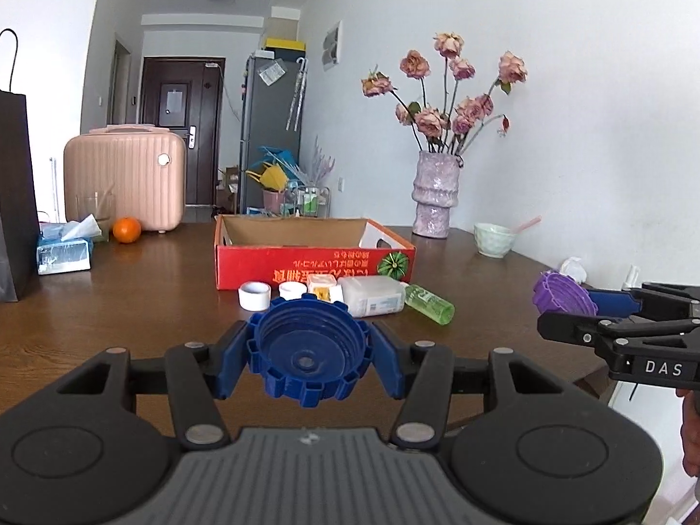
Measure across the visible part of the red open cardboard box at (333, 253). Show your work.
Real span ≈ 32.5 cm
Edge pixels: (214, 253), (415, 253)
Apparent span = 415 - 214 = 201 px
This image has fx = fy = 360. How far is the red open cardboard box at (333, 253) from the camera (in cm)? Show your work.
Depth = focal length × real span / apparent span = 360 × 32.5 / 201 = 58.2 cm
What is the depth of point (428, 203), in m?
0.96
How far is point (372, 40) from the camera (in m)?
1.80
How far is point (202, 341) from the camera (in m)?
0.39
